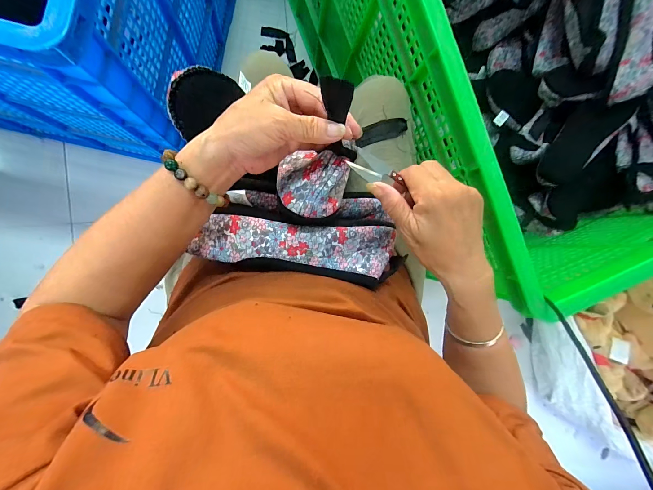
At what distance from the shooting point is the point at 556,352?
88.6 centimetres

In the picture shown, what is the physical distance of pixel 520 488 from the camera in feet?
0.59

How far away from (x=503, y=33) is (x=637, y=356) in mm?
1045

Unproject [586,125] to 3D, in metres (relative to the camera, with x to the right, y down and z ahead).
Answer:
(0.518, -0.239, 0.588)

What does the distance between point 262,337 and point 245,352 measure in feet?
0.05

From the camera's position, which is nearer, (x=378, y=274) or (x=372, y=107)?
(x=378, y=274)

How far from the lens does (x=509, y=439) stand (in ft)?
0.68

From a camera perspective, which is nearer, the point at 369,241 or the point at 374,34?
the point at 369,241

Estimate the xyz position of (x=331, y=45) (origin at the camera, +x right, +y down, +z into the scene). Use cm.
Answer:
(1.2, -45.7, 67.5)

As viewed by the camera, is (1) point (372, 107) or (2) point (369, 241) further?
(1) point (372, 107)

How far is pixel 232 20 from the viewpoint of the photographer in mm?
838

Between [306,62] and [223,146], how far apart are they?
2.557 feet

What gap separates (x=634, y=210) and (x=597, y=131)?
18.8cm

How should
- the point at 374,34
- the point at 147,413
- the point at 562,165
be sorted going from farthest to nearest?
the point at 562,165
the point at 374,34
the point at 147,413

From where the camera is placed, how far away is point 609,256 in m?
0.47

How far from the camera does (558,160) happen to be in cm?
61.5

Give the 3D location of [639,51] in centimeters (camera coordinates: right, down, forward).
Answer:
(56.3, -34.8, 53.1)

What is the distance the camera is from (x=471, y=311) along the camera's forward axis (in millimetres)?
272

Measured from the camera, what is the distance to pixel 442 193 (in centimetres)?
24.4

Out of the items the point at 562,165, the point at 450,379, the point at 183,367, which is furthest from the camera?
the point at 562,165

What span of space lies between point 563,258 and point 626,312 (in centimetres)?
65.9

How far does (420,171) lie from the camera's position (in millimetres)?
272

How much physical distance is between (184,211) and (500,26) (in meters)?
0.81
